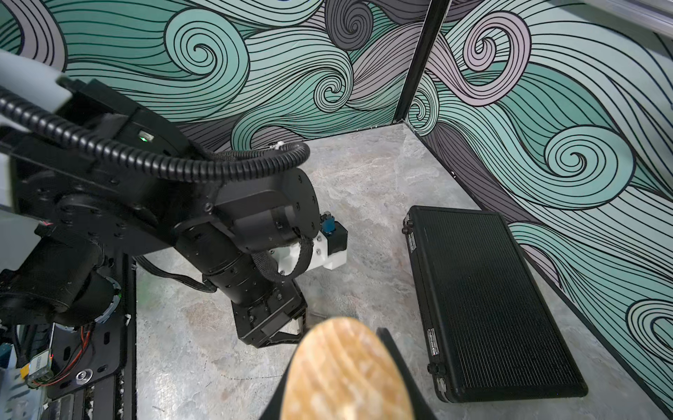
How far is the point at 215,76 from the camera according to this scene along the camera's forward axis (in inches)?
19.32

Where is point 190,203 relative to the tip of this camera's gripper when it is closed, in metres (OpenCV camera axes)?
(-0.108, -0.054, 0.072)

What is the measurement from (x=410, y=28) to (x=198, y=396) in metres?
0.829

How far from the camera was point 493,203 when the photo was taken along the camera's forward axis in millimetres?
631

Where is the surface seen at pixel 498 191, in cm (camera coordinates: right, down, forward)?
(40.4, -4.1, 61.1)

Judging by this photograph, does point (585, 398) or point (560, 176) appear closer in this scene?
point (585, 398)

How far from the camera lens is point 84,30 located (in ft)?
1.204

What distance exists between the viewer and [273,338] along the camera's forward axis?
0.258m

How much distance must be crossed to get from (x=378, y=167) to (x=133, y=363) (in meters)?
0.568

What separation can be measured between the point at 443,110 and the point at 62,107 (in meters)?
0.762

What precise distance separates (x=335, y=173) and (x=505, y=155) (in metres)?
0.416

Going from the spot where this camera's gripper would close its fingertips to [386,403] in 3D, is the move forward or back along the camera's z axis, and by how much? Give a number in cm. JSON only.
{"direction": "back", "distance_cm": 3.0}

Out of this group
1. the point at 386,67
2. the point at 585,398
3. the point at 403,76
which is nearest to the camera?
the point at 585,398

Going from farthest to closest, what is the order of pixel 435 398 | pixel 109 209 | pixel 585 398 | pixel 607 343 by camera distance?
pixel 607 343
pixel 585 398
pixel 435 398
pixel 109 209

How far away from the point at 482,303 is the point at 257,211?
1.281 ft

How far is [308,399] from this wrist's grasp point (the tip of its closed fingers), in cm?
3.1

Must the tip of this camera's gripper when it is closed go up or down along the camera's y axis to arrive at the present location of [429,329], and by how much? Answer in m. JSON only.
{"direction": "down", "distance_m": 0.127}

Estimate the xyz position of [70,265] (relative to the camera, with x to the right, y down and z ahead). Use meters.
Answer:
(-0.298, 0.059, 0.258)

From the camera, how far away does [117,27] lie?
0.382 m

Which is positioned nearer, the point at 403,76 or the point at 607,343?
the point at 607,343

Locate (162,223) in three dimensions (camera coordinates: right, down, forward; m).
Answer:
(-0.120, 0.009, 0.158)

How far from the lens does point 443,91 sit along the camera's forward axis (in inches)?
26.97

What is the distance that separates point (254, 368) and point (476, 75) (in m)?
0.743

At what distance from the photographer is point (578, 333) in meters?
0.458

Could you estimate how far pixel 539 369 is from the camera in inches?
13.57

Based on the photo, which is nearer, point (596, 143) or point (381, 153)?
point (596, 143)

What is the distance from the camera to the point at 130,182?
0.137 m
